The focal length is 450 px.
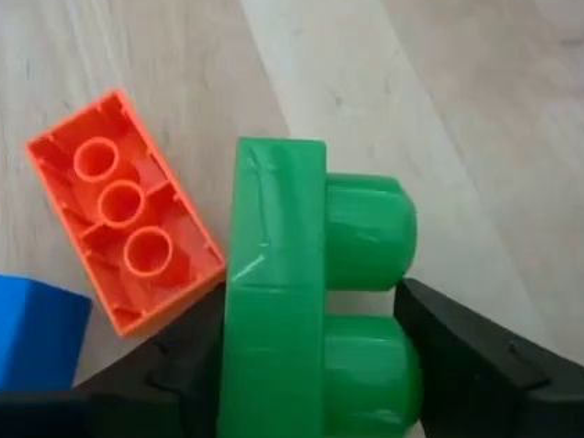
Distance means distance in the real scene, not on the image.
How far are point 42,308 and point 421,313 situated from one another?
96 millimetres

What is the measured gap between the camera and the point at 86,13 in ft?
0.573

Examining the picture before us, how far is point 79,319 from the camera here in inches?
5.19

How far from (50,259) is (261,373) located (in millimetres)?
100

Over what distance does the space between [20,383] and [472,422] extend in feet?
0.345

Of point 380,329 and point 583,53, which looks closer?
point 380,329

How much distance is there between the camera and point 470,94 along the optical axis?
0.155 m

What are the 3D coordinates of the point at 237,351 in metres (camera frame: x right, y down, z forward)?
(-0.010, 0.023, 0.078)

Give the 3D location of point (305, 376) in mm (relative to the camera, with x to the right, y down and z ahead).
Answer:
(2, 28, 78)

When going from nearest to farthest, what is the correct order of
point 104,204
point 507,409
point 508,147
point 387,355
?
1. point 507,409
2. point 387,355
3. point 104,204
4. point 508,147

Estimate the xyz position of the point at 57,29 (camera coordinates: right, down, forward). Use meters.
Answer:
(-0.093, -0.075, 0.173)

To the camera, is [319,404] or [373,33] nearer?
[319,404]

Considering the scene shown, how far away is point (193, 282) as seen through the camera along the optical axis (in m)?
0.109

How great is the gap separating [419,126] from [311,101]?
0.037m

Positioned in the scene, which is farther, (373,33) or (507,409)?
(373,33)

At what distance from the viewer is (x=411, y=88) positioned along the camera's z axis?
15.7 cm

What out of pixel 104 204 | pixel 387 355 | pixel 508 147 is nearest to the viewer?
pixel 387 355

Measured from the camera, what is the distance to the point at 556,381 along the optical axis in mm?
60

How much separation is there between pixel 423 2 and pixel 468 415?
0.486ft

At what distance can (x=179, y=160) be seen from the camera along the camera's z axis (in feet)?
0.500

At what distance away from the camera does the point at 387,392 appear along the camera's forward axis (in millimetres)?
82

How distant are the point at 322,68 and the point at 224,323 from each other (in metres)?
0.111

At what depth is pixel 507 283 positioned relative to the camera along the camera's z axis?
13.5 centimetres
